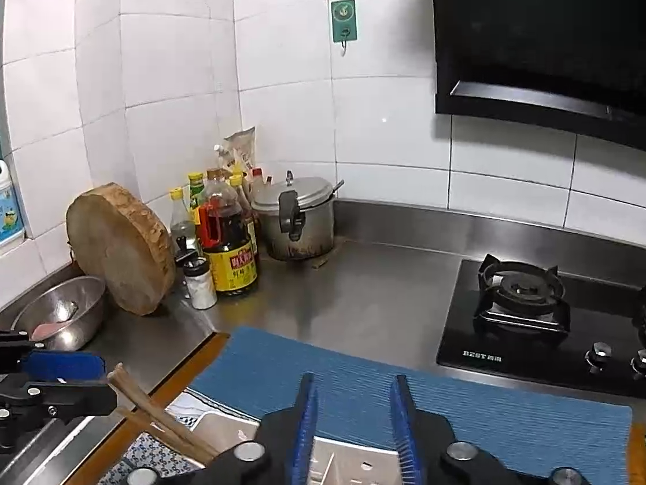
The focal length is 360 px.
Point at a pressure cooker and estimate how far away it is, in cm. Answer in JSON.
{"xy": [294, 211], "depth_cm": 77.6}
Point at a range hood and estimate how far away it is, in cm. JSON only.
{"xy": [542, 28], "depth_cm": 52.9}
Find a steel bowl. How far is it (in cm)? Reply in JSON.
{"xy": [85, 292], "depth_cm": 72.7}
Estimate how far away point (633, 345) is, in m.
0.576
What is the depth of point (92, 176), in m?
0.784
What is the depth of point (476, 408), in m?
0.457
